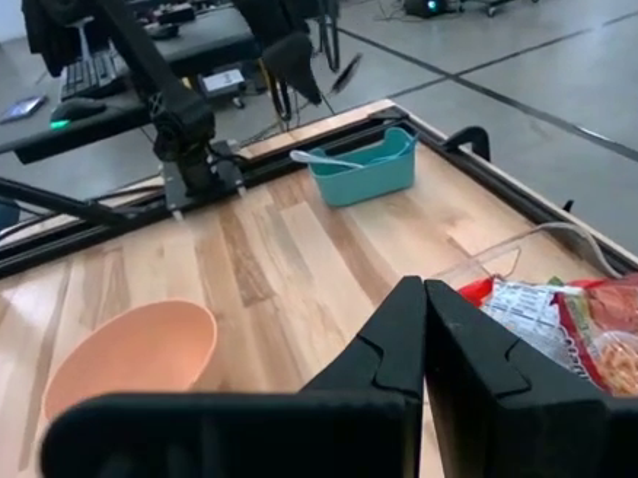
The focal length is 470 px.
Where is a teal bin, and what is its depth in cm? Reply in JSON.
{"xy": [348, 185], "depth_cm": 67.5}
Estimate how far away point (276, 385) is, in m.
0.457
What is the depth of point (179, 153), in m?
0.727
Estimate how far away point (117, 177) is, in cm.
287.5
